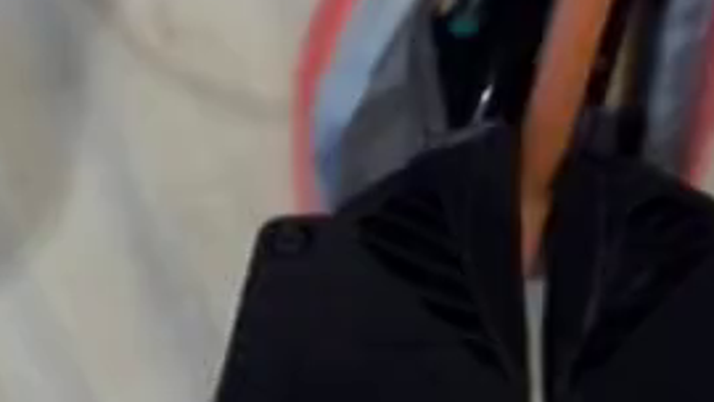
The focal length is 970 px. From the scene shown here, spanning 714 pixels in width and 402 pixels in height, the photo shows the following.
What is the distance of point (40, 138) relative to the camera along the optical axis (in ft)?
1.065

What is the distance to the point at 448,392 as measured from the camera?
0.139m

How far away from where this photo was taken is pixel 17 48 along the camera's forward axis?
12.17 inches

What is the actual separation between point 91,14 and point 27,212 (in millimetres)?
77

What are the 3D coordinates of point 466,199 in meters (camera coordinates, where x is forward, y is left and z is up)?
(0.170, -0.019, 0.000)

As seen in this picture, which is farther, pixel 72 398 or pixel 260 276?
pixel 72 398

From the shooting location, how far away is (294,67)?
0.982ft

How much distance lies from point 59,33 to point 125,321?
0.107 metres

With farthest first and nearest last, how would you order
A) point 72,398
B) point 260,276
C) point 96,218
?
point 72,398 > point 96,218 > point 260,276

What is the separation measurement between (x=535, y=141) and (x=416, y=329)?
5.1 centimetres

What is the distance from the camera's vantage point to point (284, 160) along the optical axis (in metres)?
0.317

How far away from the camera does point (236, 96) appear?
307 millimetres

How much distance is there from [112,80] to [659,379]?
0.718 feet

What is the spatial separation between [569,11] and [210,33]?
14.8cm

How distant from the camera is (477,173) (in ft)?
0.567

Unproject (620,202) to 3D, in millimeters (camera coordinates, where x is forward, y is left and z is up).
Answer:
(164, -45, -1)

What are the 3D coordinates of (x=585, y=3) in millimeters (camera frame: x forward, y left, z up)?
(174, -42, 37)

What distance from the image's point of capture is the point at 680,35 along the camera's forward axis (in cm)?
19.5

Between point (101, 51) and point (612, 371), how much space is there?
0.699 feet

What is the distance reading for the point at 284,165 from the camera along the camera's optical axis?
31.8 cm

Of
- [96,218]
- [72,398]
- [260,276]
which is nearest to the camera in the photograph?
[260,276]

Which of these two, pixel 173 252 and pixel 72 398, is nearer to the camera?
pixel 173 252
